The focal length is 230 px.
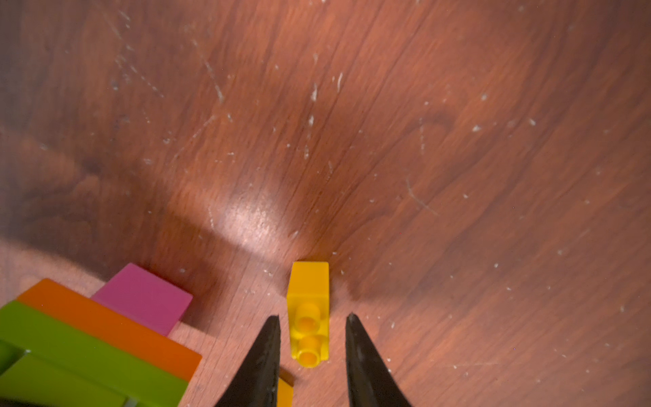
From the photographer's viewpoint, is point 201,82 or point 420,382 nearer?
point 201,82

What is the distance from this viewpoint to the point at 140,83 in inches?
3.09

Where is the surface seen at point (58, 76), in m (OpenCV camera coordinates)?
(-0.089, -0.040, 0.079)

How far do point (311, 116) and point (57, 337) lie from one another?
0.105 metres

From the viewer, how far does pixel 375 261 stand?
9.7cm

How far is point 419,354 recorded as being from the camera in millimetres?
115

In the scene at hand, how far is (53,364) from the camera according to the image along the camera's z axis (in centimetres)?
6.8

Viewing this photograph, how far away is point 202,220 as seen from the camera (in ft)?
0.313

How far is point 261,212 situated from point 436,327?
9.6 cm

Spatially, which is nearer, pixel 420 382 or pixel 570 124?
pixel 570 124

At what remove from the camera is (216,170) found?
87 mm

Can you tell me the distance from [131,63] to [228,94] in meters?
0.033

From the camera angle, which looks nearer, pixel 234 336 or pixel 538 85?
pixel 538 85

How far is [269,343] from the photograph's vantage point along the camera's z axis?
7.8 centimetres

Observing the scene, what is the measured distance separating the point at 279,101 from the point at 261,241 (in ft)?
0.172

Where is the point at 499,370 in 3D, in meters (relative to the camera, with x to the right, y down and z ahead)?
(0.094, 0.081, 0.116)

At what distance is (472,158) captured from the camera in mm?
80

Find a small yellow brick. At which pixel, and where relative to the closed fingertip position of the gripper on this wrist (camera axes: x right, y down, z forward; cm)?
[309, 292], offset (-0.3, -1.9, -1.1)
